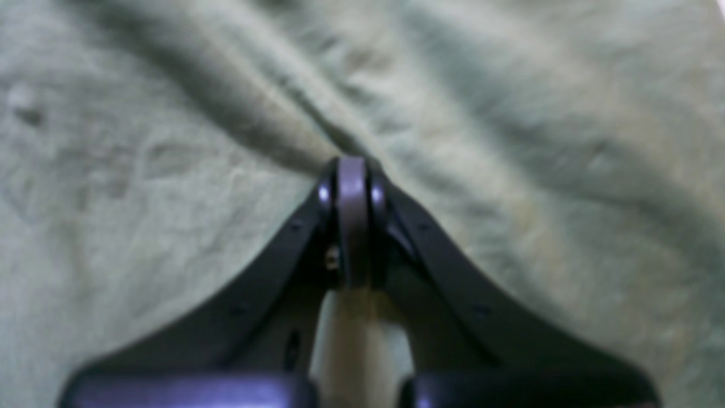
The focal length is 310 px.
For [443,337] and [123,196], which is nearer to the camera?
[443,337]

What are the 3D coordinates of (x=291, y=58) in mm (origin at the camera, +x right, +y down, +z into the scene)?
(-28, -58, 123)

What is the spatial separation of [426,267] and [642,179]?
0.370ft

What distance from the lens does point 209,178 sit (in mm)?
119

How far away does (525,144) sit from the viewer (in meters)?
0.12

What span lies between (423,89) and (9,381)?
0.595ft

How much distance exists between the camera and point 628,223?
12.3cm

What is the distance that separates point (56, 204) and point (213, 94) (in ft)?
0.22

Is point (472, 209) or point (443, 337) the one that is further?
point (472, 209)

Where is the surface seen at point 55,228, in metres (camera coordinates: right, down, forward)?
(-0.108, 0.009, 0.108)

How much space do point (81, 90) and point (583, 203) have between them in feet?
0.64

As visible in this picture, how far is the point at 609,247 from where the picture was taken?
123 millimetres

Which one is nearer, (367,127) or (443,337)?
(443,337)

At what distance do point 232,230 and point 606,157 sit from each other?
0.15 meters

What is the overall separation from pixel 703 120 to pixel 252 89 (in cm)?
18.4

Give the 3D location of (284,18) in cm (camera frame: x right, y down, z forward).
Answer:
(-3.1, -7.4, 12.4)

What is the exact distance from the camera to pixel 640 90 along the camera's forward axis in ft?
0.42

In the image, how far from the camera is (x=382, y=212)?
0.299ft

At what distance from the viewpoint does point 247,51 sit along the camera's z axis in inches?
4.69

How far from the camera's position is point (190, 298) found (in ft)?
0.37

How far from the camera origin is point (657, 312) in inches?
4.81
